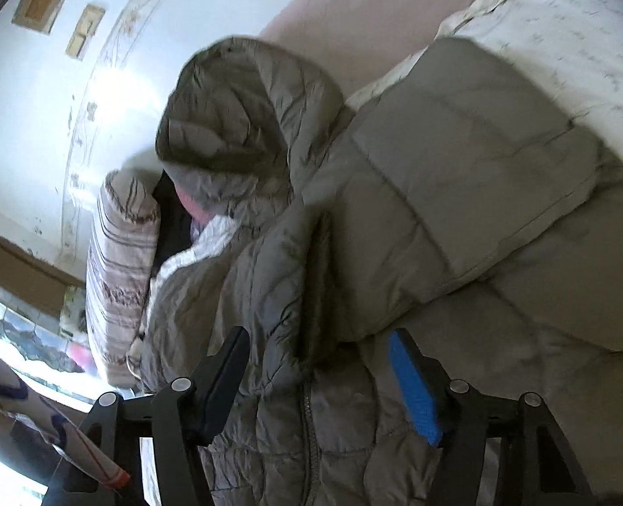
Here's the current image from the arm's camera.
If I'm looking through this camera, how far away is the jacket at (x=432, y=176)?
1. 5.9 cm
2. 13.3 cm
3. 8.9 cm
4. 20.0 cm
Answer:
2
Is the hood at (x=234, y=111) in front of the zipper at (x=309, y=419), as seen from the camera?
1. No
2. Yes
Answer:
1
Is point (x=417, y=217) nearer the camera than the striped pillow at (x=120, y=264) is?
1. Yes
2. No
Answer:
1
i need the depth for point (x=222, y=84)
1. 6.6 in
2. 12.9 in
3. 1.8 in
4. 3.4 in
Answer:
2
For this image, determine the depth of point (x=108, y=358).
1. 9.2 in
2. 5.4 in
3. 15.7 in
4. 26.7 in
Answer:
4
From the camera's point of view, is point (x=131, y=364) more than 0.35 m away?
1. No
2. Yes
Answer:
2
